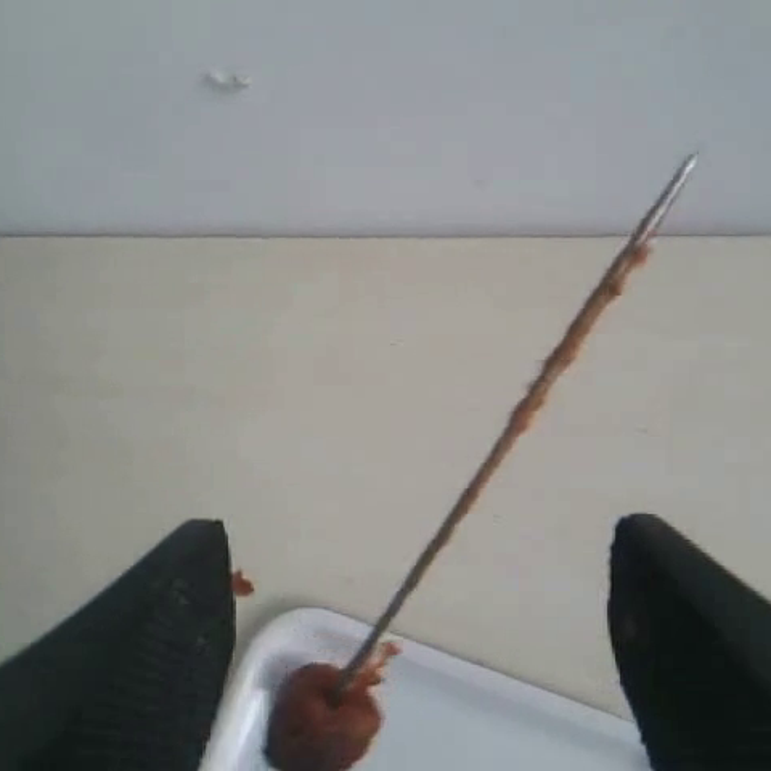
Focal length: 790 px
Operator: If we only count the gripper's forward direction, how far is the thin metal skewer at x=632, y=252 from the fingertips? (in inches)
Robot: Roughly 10.3 in ahead of the tips.
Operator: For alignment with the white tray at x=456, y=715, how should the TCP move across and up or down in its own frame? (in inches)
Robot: The sideways and vertical offset from the gripper's axis to the white tray at x=456, y=715 is 0.7 in to the right and 6.8 in down.
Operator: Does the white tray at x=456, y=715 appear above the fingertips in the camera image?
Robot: No.
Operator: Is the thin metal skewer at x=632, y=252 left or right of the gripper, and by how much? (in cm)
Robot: Estimate: 10.3 cm to the right.
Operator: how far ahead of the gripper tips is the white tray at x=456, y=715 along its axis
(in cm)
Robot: 14.8 cm along the approach axis.
